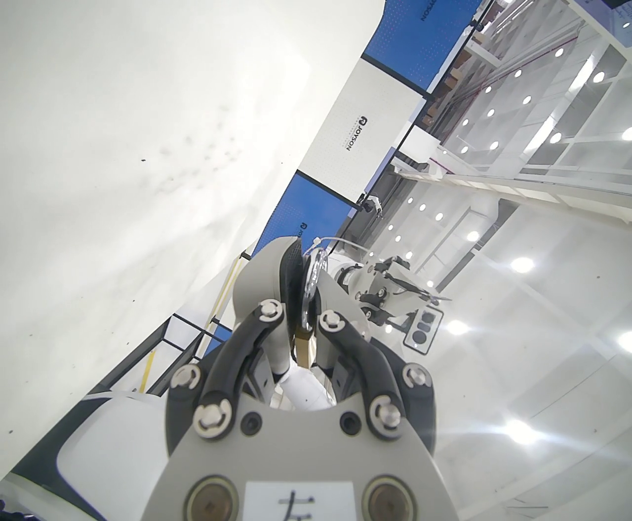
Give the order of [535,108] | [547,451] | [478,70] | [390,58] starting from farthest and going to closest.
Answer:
[478,70] > [535,108] > [547,451] > [390,58]

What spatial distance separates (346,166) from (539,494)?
25.448 feet

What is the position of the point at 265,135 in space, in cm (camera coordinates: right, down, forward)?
(-5.0, -15.1, 28.0)

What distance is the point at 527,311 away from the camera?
17.947 feet

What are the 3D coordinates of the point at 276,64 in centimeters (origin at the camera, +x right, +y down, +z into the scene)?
(-2.7, -17.5, 20.1)

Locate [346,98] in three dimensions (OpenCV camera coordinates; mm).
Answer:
(455, -1878, 2655)

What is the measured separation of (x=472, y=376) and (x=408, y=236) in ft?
16.068

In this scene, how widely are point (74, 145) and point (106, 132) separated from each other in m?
0.016

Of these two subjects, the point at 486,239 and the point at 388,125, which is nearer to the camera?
the point at 388,125

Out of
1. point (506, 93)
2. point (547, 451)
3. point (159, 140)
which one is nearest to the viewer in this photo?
point (159, 140)

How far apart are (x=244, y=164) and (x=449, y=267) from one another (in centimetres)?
874.3

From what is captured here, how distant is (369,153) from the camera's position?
2.820 meters

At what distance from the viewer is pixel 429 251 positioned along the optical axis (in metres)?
8.139

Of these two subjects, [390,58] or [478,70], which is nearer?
[390,58]

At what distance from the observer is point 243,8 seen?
128mm

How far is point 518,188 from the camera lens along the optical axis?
583.0cm

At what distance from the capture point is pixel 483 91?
7.594 metres

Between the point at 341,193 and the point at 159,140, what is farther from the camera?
the point at 341,193

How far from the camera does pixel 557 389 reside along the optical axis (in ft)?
14.495

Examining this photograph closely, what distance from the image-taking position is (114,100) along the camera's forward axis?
0.317ft

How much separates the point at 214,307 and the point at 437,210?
25.973 ft

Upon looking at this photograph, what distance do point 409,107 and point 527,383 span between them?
6446 millimetres

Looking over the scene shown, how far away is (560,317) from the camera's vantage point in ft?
15.556
